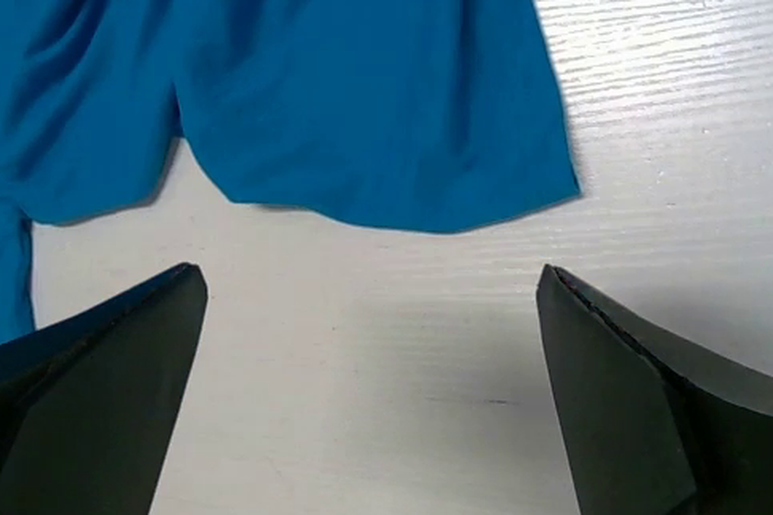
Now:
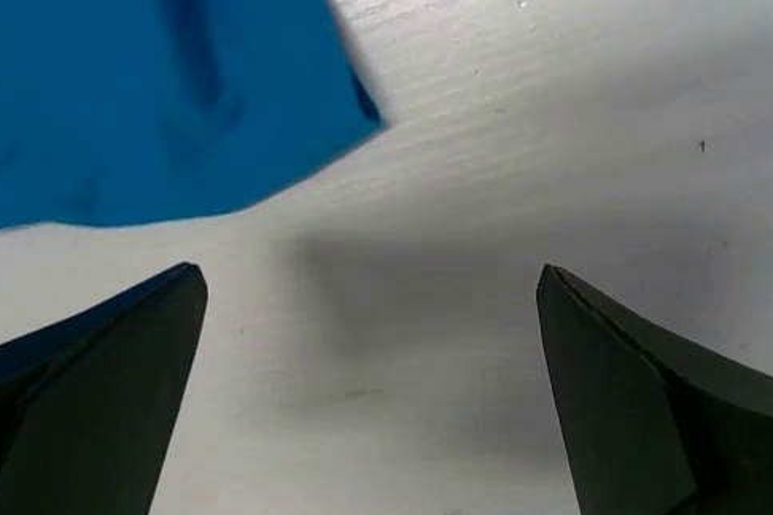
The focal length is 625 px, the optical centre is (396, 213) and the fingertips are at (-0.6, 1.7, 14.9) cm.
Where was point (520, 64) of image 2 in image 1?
[694, 173]
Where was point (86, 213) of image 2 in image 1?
[338, 209]
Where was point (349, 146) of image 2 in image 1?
[547, 205]
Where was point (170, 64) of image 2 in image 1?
[436, 118]
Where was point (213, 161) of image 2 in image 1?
[445, 192]
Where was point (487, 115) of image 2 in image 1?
[659, 204]
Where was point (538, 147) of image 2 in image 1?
[693, 236]
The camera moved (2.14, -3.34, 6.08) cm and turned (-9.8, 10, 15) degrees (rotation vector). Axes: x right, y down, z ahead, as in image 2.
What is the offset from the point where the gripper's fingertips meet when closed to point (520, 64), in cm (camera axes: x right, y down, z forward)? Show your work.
In image 1: (694, 173)
Lens distortion: small
Without the rotation = (694, 173) rotated by (9.8, -10, -15) degrees = (545, 10)
Shift in y = 10 - 64 = -54 px
Pixels from centre = 10 - 213 = -203 px
Depth = (focal length · move down - pixels from centre · move ahead) / shift = (625 · (-3.34) - (-203) · 6.08) / (-54) = (-2087.5 - (-1234.24)) / (-54) = -853.26 / (-54) = 15.8 cm
Right of the camera = (x - centre x) · depth / focal length = (520 - 396) · 15.8 / 625 = 3.1 cm
Down from the camera = (y - centre y) · depth / focal length = (64 - 213) · 15.8 / 625 = -3.8 cm
From the fingertips = (right, down, depth) - fingertips = (3.1, -3.8, 15.8) - (-0.6, 1.7, 14.9) = (3.7, -5.5, 0.9) cm
Between the fingers? no
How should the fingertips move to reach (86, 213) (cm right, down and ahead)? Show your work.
In image 1: (338, 209)
Lens distortion: small
Without the rotation = (338, 209) rotated by (9.8, -10, -15) degrees = (211, 131)
Shift in x = 211 - 86 = 125 px
Pixels from centre = 211 - 396 = -185 px
Depth = (focal length · move right - pixels from centre · move ahead) / shift = (625 · 2.14 - (-185) · 6.08) / 125 = (1337.5 - (-1124.8)) / 125 = 2462.3 / 125 = 19.7 cm
Right of the camera = (x - centre x) · depth / focal length = (86 - 396) · 19.7 / 625 = -9.8 cm
Down from the camera = (y - centre y) · depth / focal length = (213 - 213) · 19.7 / 625 = 0.0 cm
From the fingertips = (right, down, depth) - fingertips = (-9.8, 0.0, 19.7) - (-0.6, 1.7, 14.9) = (-9.2, -1.7, 4.8) cm
Between the fingers? no
